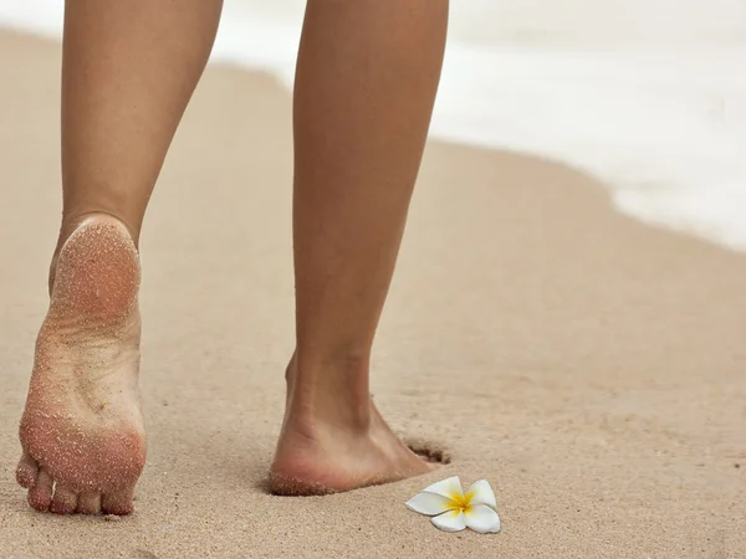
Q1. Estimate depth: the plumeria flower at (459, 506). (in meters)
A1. 1.313

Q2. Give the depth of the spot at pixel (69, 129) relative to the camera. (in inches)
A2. 50.0

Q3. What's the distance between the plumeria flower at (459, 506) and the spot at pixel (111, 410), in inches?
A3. 11.0

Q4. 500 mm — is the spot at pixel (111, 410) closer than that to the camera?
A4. no

